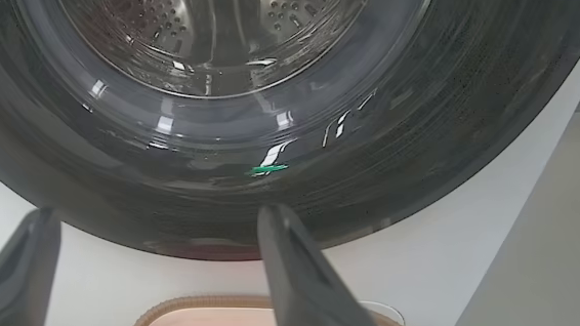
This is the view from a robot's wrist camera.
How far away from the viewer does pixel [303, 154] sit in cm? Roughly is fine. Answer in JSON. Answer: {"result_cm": 42}
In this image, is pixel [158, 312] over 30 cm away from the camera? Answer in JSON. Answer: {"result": true}
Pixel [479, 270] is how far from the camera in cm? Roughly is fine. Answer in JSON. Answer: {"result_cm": 54}
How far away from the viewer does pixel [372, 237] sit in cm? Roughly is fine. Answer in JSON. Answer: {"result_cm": 51}
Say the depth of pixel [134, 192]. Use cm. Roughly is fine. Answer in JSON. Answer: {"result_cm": 41}
